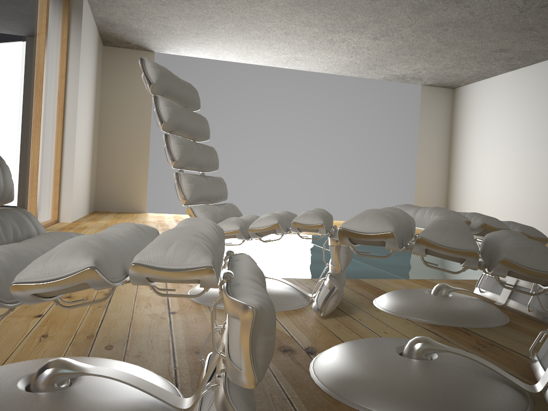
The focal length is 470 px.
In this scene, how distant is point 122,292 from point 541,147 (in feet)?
20.8

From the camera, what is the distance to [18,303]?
29.6 inches

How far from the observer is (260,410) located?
1013mm

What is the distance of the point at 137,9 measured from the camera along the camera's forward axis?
5456 millimetres

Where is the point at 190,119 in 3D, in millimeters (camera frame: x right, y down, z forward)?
(-367, -316, 2079)

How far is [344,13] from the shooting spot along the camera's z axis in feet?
17.2

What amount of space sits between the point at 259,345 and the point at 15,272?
0.41m

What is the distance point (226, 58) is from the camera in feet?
24.0

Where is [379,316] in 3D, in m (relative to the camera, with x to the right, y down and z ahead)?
(0.41, 0.49, 1.86)

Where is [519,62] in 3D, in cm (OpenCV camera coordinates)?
(346, -181, 667)

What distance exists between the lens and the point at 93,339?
1403mm

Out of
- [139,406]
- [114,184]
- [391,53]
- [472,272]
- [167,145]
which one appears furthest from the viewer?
[114,184]

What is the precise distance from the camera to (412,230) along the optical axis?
4.57ft

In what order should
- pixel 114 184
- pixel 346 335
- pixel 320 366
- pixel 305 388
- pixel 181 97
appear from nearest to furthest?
pixel 305 388, pixel 320 366, pixel 346 335, pixel 181 97, pixel 114 184

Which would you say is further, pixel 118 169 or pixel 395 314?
pixel 118 169

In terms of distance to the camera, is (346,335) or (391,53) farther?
(391,53)

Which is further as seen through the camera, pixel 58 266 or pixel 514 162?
pixel 514 162

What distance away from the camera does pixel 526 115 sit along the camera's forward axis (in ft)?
22.4

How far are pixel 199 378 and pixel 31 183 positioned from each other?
3.37m

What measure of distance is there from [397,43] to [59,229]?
4.60 meters

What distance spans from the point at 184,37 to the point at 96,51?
1174 mm

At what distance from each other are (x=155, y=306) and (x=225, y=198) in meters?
0.70

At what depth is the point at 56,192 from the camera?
4.92 m
